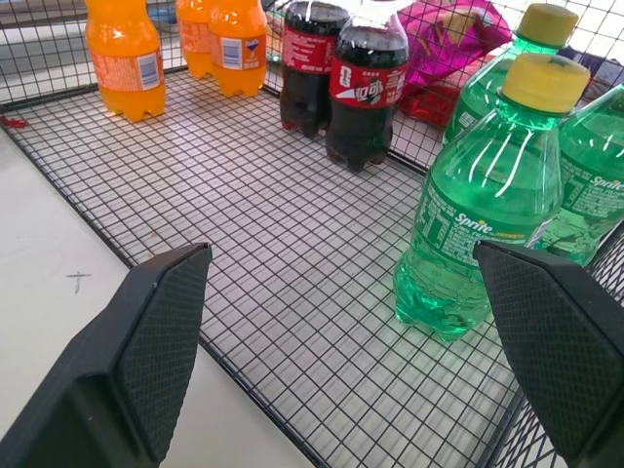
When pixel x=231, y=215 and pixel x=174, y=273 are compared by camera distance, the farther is pixel x=231, y=215.
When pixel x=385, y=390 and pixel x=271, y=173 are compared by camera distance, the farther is pixel x=271, y=173.
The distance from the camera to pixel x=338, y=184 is 35.6 cm.
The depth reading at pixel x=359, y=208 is 33.4 cm.
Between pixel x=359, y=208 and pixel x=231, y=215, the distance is 10.9 cm.
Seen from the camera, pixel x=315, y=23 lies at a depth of 32.0 cm.
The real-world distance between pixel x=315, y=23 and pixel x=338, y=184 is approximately 13.7 cm.
